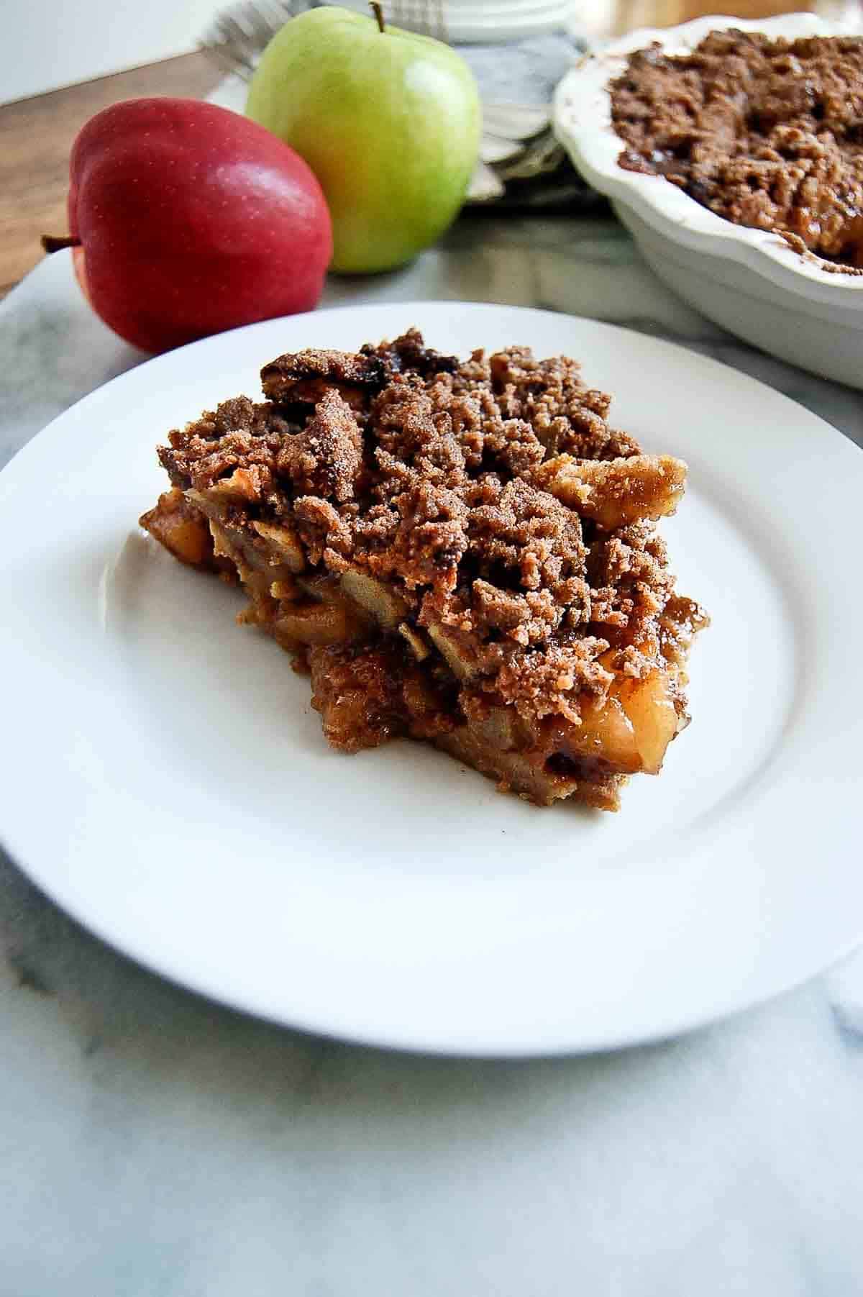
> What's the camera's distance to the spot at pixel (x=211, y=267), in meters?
approx. 0.459 meters
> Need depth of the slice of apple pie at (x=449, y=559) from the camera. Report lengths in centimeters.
approx. 35.8 centimeters
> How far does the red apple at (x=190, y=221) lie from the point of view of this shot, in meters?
approx. 0.452 meters
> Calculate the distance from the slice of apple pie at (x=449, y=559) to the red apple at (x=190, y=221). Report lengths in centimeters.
approx. 15.1 centimeters
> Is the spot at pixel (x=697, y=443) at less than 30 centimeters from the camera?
no
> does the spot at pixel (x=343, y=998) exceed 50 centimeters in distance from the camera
no
